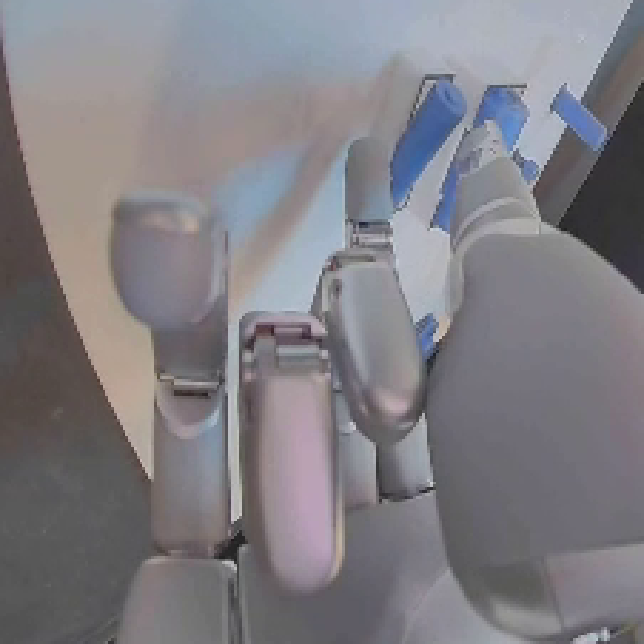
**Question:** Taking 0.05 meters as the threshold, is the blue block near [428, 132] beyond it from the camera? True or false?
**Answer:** True

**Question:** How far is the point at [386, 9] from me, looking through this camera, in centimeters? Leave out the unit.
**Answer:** 10.2

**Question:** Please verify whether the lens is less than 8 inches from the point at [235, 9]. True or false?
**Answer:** True

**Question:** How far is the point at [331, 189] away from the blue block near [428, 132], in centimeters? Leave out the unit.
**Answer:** 4.1

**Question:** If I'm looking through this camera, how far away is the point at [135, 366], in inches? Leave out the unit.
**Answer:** 5.4

